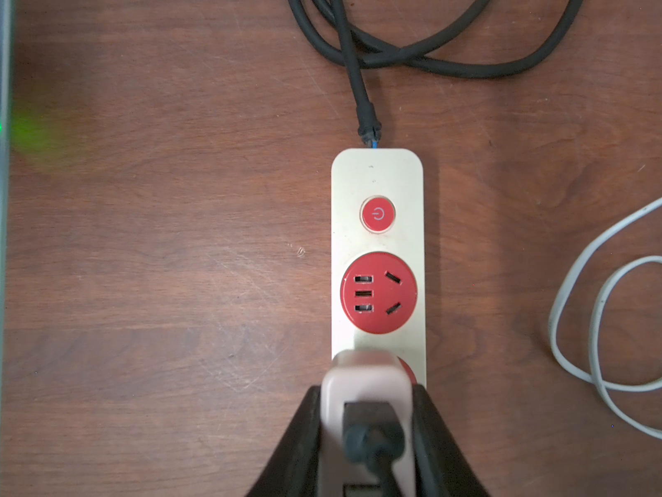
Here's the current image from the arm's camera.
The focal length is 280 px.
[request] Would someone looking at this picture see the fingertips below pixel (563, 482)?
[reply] nope
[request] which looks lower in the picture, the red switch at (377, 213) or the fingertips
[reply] the fingertips
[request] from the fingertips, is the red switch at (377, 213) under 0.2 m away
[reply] yep
